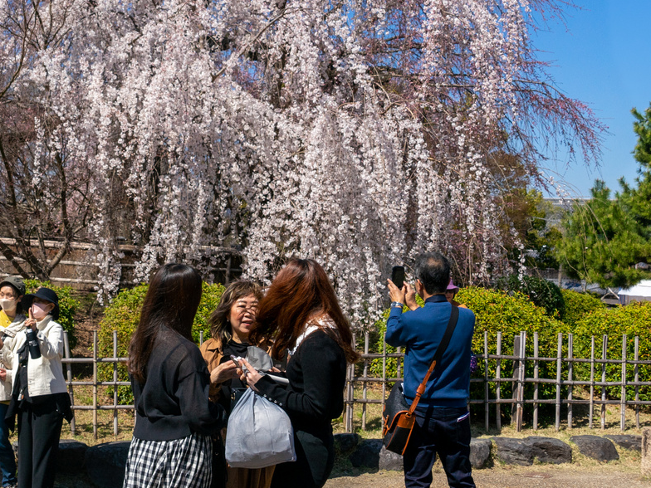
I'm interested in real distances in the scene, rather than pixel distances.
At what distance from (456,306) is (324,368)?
123 centimetres

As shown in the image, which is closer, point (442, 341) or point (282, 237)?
point (442, 341)

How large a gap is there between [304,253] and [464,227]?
212cm

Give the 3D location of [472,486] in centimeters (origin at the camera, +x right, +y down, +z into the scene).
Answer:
(75, 125, 448)

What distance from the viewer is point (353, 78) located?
969cm

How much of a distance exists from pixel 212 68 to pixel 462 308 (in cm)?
568

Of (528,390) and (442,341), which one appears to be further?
(528,390)

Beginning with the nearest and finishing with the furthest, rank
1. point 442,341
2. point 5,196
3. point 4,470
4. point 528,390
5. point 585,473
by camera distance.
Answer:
point 442,341
point 4,470
point 585,473
point 528,390
point 5,196

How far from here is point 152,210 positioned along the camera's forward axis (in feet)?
33.1

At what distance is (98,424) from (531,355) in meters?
4.02

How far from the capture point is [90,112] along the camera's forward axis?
9244 mm

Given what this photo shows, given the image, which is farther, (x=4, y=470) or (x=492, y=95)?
(x=492, y=95)

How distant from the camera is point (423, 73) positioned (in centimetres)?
991

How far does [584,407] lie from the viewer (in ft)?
29.8

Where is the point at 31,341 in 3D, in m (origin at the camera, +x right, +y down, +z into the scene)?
(-1.91, 0.64, 5.33)

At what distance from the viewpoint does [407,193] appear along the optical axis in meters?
9.32

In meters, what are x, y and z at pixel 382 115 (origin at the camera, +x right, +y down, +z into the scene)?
(0.64, -1.48, 9.57)

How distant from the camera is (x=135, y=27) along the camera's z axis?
1012 cm

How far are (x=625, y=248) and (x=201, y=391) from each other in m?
24.3

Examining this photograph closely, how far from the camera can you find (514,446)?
23.8 feet

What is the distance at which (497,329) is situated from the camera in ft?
26.5

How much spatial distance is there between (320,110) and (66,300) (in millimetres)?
3308

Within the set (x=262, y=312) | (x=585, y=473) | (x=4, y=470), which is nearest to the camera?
(x=262, y=312)
